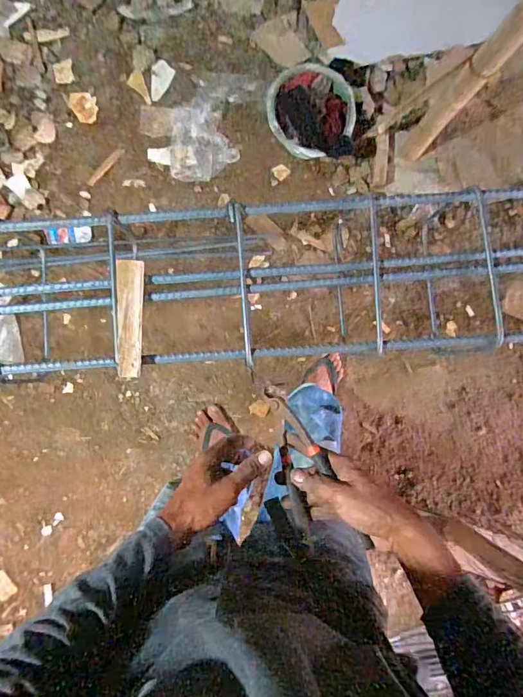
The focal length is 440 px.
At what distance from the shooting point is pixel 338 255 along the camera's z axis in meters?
1.34

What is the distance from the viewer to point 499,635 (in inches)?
15.35

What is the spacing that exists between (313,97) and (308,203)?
0.939ft

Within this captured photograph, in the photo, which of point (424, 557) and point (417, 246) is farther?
point (417, 246)

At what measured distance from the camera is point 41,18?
1.37 meters

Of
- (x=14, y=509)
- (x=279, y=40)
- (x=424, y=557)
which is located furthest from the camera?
(x=279, y=40)

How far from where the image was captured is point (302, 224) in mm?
1339

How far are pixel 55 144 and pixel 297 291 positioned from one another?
0.87 meters

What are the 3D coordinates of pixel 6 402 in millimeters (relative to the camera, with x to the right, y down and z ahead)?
(-734, 155, 1258)

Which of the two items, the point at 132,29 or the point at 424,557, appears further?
the point at 132,29

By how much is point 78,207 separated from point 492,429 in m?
1.41

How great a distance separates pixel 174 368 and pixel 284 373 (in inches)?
12.57

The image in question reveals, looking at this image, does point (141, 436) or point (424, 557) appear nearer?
point (424, 557)

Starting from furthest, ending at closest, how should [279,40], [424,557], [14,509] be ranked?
[279,40]
[14,509]
[424,557]

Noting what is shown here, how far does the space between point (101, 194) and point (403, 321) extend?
3.292 ft

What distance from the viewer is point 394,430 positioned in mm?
1289

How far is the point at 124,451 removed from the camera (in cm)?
125.8

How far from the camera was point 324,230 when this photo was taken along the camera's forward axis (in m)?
1.35

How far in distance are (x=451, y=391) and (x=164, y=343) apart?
861 millimetres

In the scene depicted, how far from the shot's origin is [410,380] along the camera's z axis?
1.30 m

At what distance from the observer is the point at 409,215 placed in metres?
1.36

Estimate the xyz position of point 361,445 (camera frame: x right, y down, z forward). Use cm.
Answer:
(29.4, 28.7, 128.6)

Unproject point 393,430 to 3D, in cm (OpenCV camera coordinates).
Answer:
(39.0, 24.2, 128.8)
